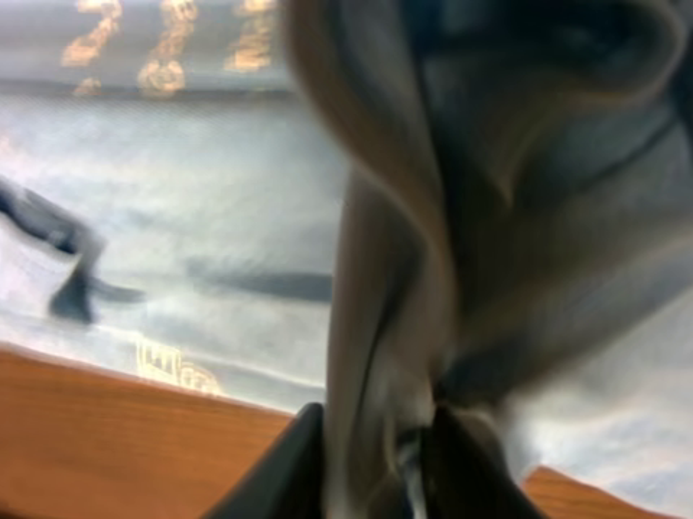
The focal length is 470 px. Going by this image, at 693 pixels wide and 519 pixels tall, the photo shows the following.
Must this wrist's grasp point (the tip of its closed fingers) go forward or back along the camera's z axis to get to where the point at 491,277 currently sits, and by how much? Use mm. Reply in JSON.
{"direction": "forward", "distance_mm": 28}

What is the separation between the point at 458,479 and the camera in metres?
0.063

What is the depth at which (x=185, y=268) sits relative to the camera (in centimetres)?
14.8

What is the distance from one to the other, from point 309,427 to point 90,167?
0.098 metres

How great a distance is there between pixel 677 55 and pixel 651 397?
10.3 cm

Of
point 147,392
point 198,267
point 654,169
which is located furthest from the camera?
point 147,392

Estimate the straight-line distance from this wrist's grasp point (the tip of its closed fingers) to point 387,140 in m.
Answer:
0.062

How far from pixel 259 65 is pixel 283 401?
0.137m

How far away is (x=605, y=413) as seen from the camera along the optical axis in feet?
0.483

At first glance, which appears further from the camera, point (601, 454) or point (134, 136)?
point (601, 454)

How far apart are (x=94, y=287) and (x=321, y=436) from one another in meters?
0.119

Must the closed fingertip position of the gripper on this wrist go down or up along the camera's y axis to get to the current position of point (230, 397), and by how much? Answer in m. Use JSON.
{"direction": "down", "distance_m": 0.024}

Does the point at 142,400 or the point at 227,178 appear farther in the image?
the point at 142,400

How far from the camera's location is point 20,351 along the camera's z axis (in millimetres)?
214

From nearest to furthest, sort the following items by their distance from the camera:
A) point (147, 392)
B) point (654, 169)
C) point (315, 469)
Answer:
point (315, 469) → point (654, 169) → point (147, 392)

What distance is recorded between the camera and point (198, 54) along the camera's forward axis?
0.112 m

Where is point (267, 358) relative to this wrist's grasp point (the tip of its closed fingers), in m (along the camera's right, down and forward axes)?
(-0.035, 0.003, 0.085)

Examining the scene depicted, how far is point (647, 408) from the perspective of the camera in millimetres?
143

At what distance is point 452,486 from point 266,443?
17.3 cm

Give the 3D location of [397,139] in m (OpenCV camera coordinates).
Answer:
(0.012, -0.027, 0.104)

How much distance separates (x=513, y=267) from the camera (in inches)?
4.71

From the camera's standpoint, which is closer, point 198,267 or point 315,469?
point 315,469

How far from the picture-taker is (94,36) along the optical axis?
119 mm

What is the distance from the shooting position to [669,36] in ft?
0.277

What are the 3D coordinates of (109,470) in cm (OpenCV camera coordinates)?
(-13.1, 11.7, 26.7)

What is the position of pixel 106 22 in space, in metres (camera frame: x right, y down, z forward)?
(-0.059, -0.059, 0.118)

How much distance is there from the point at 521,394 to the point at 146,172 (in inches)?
5.02
